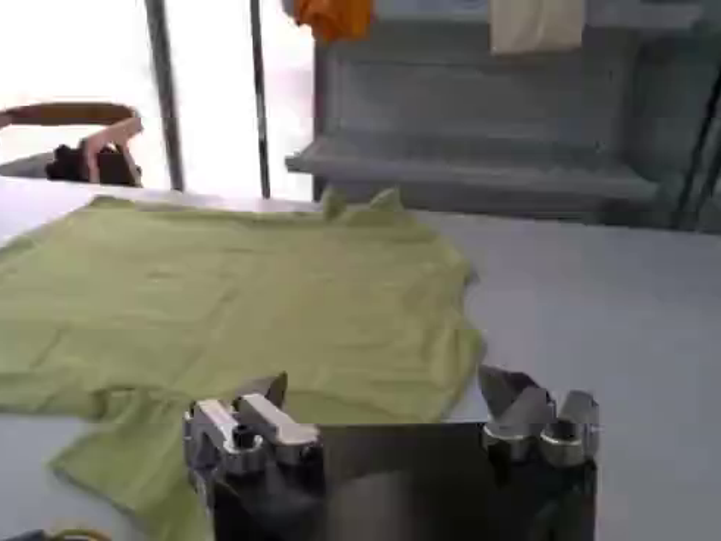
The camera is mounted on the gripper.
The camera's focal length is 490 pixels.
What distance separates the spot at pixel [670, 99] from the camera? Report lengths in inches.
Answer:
Around 51.8 inches.
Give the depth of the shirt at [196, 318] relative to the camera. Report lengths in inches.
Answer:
Depth: 15.9 inches.
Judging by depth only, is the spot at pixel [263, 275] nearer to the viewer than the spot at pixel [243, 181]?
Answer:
Yes.
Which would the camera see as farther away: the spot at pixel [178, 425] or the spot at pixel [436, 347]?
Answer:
The spot at pixel [436, 347].
